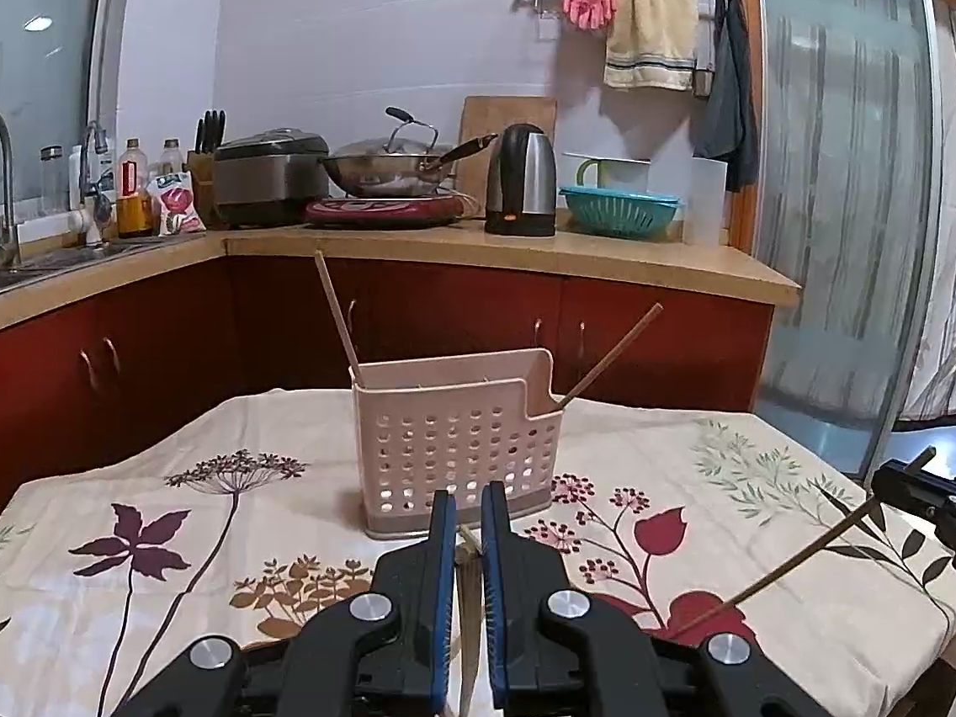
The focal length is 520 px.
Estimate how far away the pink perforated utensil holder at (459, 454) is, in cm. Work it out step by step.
Actual size ≈ 18.2 cm
Opposite edges: (357, 452), (559, 434)
Apparent size = √((559 - 357)² + (452 - 434)²) = 203 px
Distance = focal length · actual size / apparent size = 520 · 18.2 / 203 = 46.6 cm
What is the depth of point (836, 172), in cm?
127.3
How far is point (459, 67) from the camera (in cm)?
127.8
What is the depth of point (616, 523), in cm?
47.8
